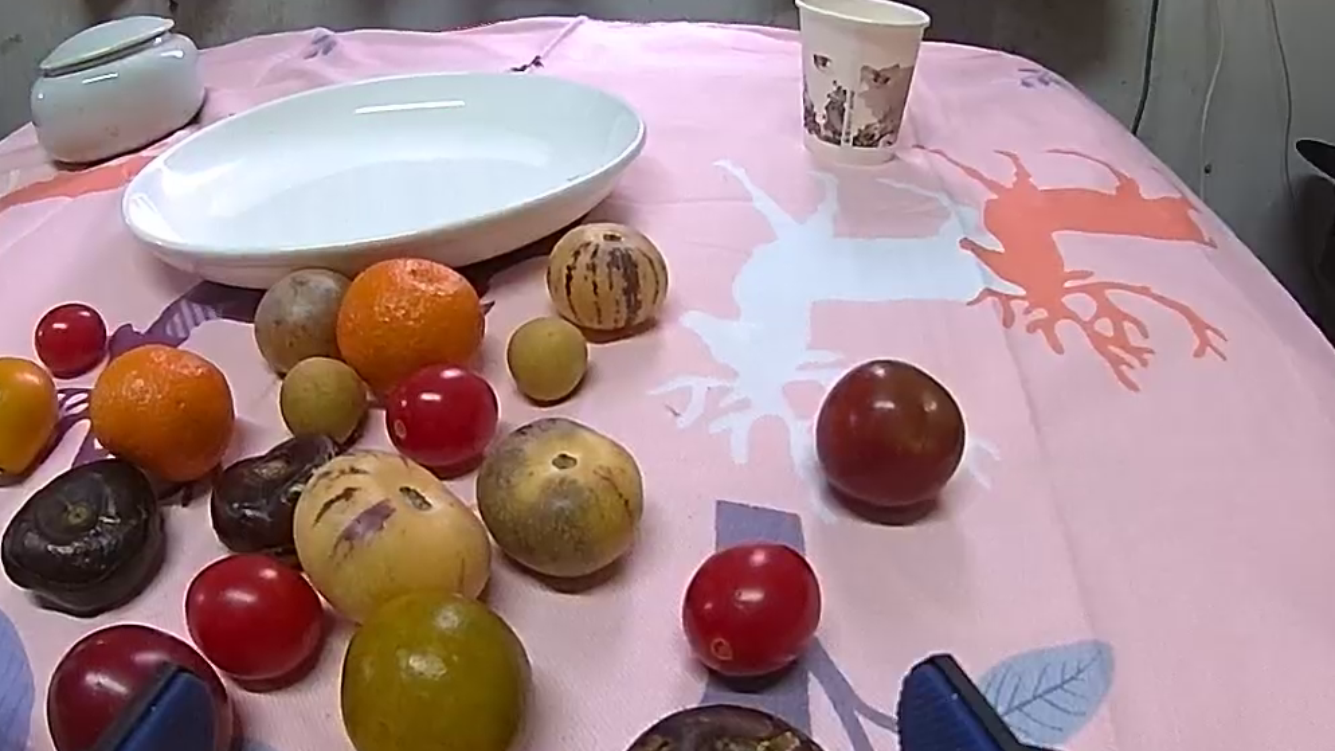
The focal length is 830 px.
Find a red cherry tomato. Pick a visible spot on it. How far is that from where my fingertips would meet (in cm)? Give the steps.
Where the fingertips would meet: pixel (566, 659), depth ≈ 12.9 cm
Red cherry tomato: pixel (752, 606), depth ≈ 16.7 cm
Forward = object depth - fingertip depth = 16.7 - 12.9 = 3.8 cm
Right of the fingertips ≈ 3.9 cm
Down from the fingertips ≈ 0.0 cm
Straight-line distance = √(forward² + right² + down²) = √(3.8² + 3.9² + 0.0²) = 5.4 cm
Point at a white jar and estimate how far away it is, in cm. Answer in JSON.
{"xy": [117, 83], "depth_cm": 48.0}
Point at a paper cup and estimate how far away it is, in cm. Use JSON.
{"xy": [856, 42], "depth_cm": 36.2}
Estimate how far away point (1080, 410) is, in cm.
23.1
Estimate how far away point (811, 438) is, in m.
0.24
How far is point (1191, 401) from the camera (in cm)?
22.6
